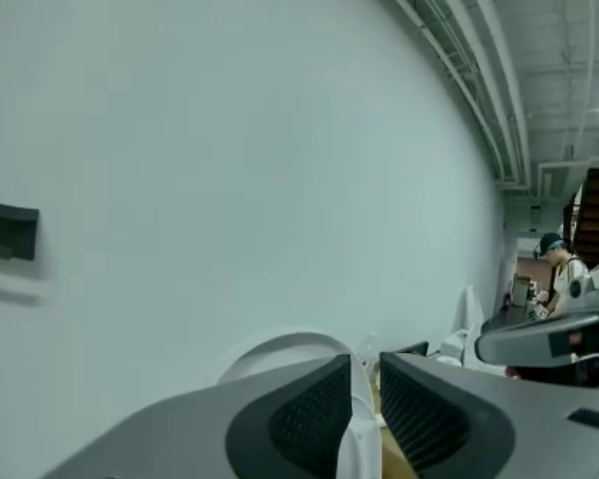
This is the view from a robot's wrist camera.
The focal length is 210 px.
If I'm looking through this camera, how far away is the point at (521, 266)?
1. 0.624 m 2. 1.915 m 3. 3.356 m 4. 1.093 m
3
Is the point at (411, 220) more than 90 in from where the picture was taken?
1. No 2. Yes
1
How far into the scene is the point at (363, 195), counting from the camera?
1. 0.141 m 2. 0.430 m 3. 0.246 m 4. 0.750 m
4
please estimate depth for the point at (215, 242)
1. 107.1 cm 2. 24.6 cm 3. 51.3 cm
3
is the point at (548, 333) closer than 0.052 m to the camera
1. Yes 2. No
2
